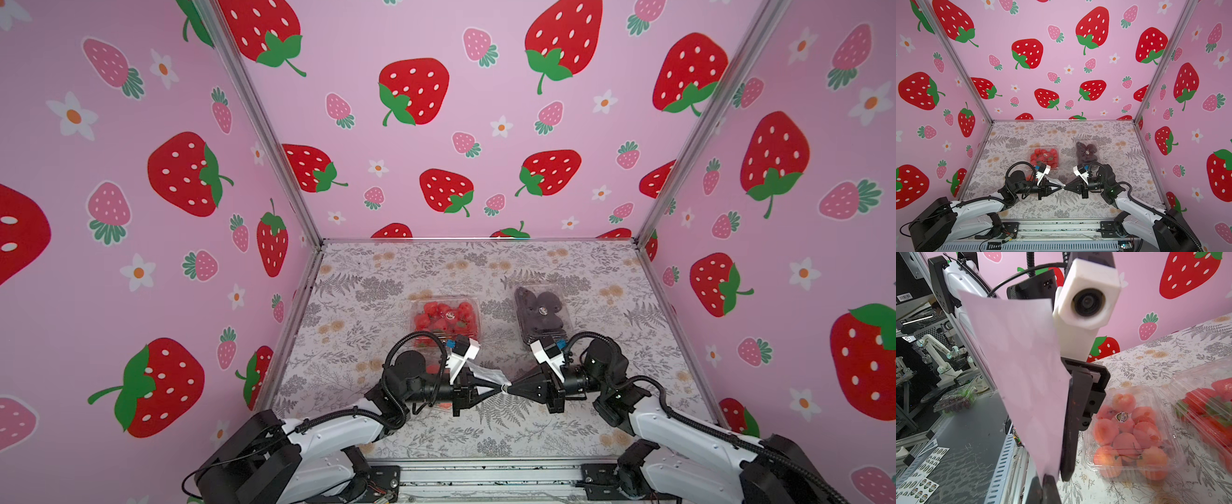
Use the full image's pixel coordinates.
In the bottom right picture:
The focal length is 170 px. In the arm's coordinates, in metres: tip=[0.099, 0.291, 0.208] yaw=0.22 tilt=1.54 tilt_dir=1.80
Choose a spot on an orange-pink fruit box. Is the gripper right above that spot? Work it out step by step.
Orange-pink fruit box: at (1130, 432)
Where the gripper would land: (1043, 487)
Error right in the picture ≈ 0.109 m
Error up in the picture ≈ 0.162 m
Picture right, in the arm's axes = (cos(yaw), sin(yaw)) = (cos(0.22), sin(0.22)) = (0.976, 0.218)
Picture up, in the arm's axes = (-sin(yaw), cos(yaw)) = (-0.218, 0.976)
Move = error right × picture right + error up × picture up = 0.109 × (0.976, 0.218) + 0.162 × (-0.218, 0.976) = (0.071, 0.182) m
New position = tip + move = (0.099, 0.291) + (0.071, 0.182) = (0.170, 0.473) m
Length of the move = √(0.071² + 0.182²) = 0.195 m
Lined up (within 0.02 m)? 0.195 ≥ 0.02, so no
